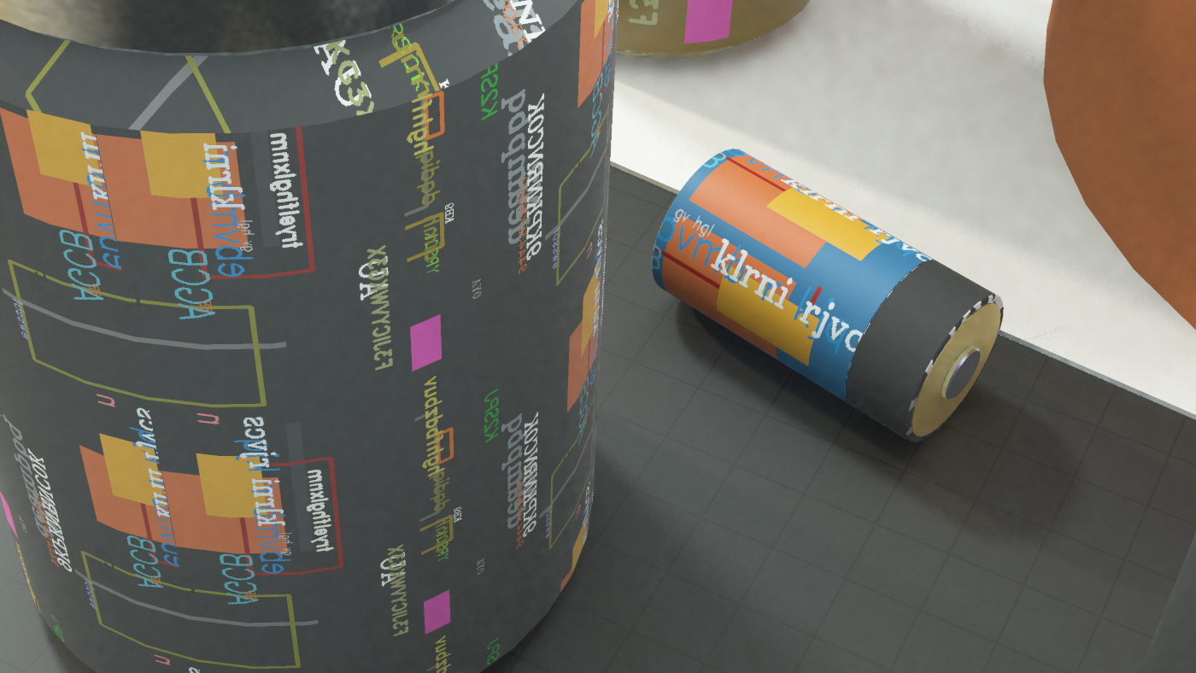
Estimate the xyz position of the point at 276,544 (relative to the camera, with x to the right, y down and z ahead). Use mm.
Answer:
(-38, 25, 235)

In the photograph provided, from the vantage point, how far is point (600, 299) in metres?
0.256

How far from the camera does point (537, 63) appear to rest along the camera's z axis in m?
0.204

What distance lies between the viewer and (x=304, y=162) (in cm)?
19.4

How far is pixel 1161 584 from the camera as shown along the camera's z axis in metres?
0.293

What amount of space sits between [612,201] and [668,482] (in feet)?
0.207

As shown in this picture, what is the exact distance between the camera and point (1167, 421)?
316mm

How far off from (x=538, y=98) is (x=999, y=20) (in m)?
0.199

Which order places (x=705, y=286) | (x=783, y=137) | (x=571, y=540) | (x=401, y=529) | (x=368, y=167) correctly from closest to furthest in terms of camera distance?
(x=368, y=167), (x=401, y=529), (x=571, y=540), (x=705, y=286), (x=783, y=137)

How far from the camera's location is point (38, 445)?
23.5cm

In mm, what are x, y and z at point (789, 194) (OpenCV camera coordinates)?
(30, -22, 311)

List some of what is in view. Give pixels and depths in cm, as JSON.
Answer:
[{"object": "battery", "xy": [826, 293], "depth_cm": 30.1}]

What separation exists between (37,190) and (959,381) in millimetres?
154

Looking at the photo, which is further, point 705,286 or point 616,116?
point 616,116

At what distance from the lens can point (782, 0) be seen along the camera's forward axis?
36.6cm

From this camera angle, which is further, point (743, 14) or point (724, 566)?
point (743, 14)

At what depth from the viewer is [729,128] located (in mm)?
360
